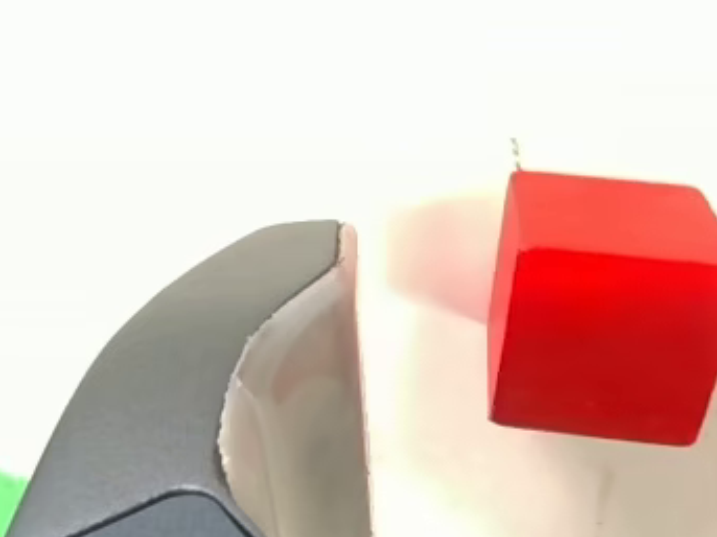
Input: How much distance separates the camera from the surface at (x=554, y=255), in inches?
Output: 5.7 in or so.
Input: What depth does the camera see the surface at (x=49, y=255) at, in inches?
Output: It's about 8.1 in away.
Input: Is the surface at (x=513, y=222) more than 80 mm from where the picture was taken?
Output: Yes
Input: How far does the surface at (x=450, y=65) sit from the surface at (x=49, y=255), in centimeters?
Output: About 11.0 cm, straight-line.
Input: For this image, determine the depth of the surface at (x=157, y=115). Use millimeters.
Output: About 185 mm from the camera.
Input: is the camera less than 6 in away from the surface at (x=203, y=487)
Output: Yes
